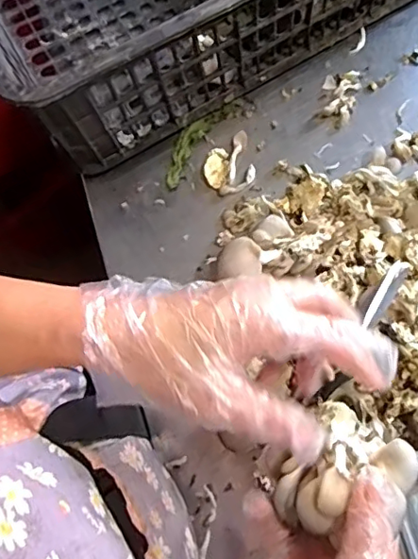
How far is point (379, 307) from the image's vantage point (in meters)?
0.46

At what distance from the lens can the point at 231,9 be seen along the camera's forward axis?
1.412ft

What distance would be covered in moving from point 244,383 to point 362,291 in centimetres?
23.3

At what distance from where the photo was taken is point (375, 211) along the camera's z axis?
1.689ft

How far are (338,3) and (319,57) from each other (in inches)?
2.54

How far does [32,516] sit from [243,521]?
0.925 feet

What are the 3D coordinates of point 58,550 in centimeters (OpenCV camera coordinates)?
(-6.0, 10.8, 25.3)

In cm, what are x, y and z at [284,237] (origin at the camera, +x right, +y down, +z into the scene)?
(7.2, -4.2, 49.1)

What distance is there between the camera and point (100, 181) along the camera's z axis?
1.893ft

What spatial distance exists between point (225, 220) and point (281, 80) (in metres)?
0.18

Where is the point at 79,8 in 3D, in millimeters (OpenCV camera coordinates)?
(-156, -333, 629)

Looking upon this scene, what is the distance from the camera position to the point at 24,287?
1.099 feet

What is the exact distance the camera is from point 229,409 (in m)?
0.29

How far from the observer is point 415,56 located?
0.56 m

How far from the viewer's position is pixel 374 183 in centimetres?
52.6

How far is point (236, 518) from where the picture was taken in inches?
19.46
